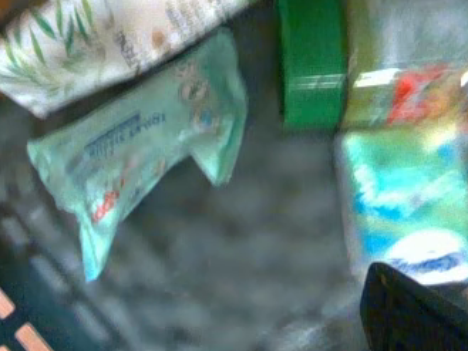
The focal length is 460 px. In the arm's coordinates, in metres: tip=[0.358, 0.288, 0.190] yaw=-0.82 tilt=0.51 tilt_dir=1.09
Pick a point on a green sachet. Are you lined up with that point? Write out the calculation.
Green sachet: at (103, 158)
Where the gripper would land: (218, 196)
Offset right in the image ≈ -0.051 m
Offset up in the image ≈ 0.022 m
Image right, in the arm's axes = (cos(yaw), sin(yaw)) = (cos(-0.82), sin(-0.82)) = (0.682, -0.731)
Image up, in the arm's axes = (-sin(yaw), cos(yaw)) = (0.731, 0.682)
Move = offset right × image right + offset up × image up = -0.051 × (0.682, -0.731) + 0.022 × (0.731, 0.682) = (-0.019, 0.052) m
New position = tip + move = (0.358, 0.288) + (-0.019, 0.052) = (0.339, 0.340) m
Length of the move = √((-0.019)² + 0.052²) = 0.055 m
Lined up (within 0.02 m)? 0.055 ≥ 0.02, so no
